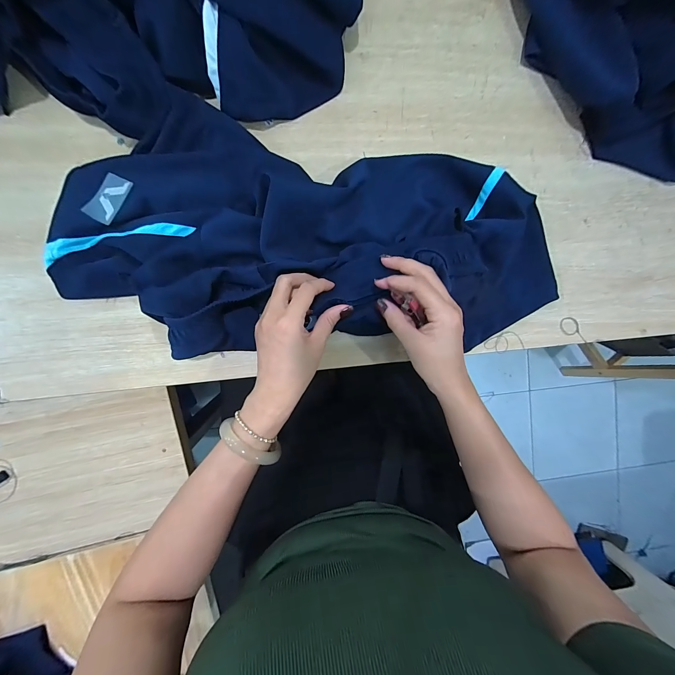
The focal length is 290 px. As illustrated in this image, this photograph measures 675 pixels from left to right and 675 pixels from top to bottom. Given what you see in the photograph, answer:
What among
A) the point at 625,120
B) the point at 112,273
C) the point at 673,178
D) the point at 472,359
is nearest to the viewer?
the point at 112,273

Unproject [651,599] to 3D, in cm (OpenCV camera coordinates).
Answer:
(101.9, 85.1, 95.7)

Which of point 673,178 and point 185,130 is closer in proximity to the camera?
point 185,130

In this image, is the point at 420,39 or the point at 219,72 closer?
the point at 219,72

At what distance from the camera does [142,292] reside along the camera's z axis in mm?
295

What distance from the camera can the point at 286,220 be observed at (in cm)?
31.1

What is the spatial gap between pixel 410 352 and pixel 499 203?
0.21m

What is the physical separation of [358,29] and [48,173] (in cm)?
39.0

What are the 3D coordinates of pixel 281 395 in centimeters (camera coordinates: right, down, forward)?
(-5.6, 5.8, 29.3)

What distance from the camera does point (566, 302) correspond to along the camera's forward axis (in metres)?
0.40

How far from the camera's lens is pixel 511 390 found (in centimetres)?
124.2

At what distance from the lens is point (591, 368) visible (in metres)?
1.12

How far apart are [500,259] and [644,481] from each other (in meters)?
1.68

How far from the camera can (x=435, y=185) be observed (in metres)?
0.36

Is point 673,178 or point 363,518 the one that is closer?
point 363,518

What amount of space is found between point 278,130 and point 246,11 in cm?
9.5

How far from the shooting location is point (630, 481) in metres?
1.31

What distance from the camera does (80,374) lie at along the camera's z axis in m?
0.34

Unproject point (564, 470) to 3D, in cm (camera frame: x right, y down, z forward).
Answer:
(98.3, 57.8, 127.9)

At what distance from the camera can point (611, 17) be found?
1.032 ft

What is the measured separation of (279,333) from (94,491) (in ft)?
1.18

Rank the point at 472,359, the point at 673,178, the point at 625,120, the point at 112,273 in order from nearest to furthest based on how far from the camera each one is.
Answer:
the point at 112,273, the point at 625,120, the point at 673,178, the point at 472,359

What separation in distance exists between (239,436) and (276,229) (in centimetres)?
21.4
